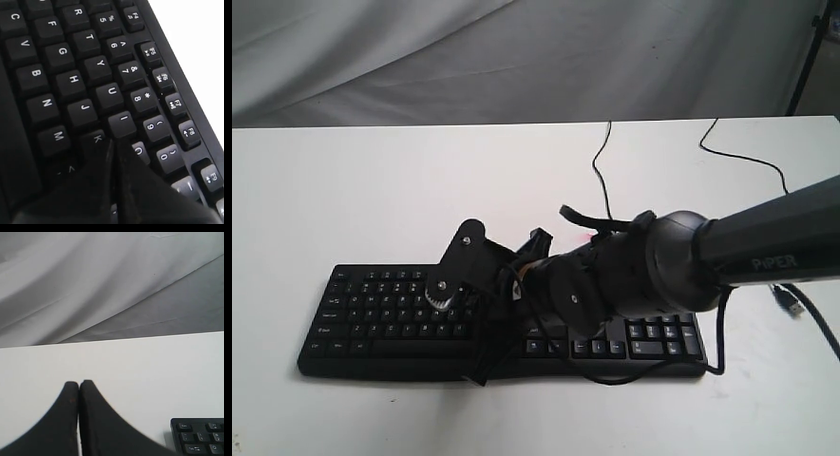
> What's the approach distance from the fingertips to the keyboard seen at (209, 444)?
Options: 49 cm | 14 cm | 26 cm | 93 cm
14 cm
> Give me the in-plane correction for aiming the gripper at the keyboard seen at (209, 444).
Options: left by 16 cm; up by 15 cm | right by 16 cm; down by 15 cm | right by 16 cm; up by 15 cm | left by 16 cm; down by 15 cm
right by 16 cm; down by 15 cm
